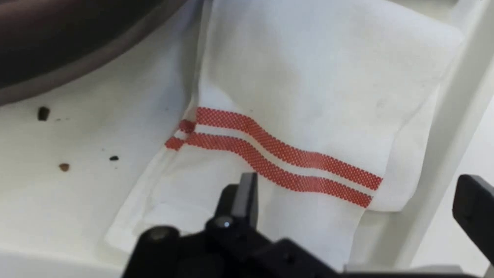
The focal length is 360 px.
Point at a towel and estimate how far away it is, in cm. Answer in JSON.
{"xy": [322, 60], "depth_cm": 20.3}
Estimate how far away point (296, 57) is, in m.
0.200
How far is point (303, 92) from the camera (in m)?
0.206
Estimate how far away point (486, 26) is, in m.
0.232
